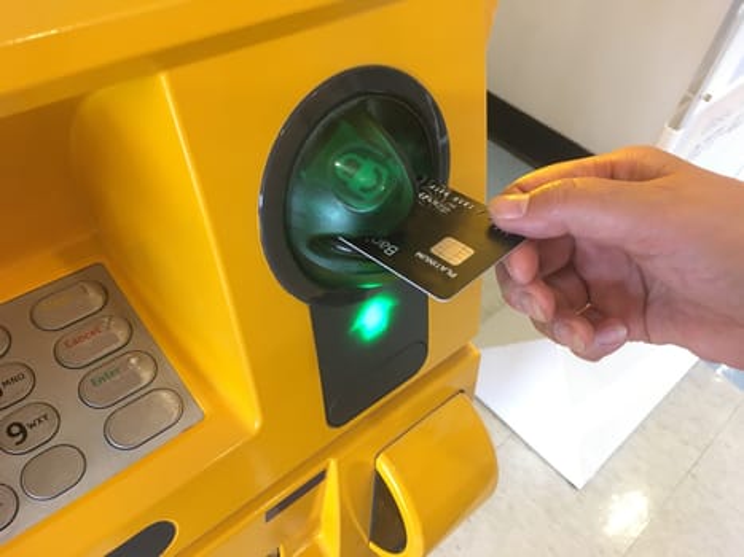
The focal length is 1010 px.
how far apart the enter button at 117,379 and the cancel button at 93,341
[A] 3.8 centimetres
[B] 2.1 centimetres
B
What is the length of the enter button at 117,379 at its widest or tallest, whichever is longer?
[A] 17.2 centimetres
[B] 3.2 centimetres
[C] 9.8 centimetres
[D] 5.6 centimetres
B
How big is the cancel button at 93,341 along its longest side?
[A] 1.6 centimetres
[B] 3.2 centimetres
B
